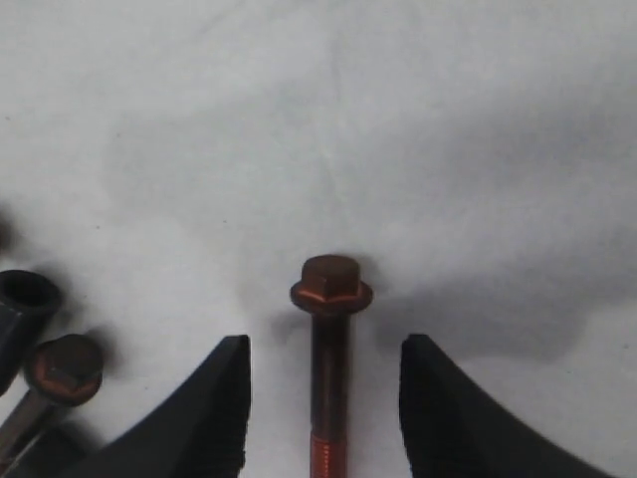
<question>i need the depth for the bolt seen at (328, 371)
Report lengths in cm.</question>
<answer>12.6 centimeters</answer>
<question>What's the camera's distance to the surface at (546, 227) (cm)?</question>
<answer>12.3 centimeters</answer>
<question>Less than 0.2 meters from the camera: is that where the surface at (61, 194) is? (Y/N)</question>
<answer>Y</answer>
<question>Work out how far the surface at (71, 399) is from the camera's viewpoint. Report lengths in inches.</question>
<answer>5.2 inches</answer>
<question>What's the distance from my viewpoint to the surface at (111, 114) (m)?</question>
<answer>0.130 meters</answer>
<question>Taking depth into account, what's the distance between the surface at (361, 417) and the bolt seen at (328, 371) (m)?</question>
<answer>0.022 meters</answer>
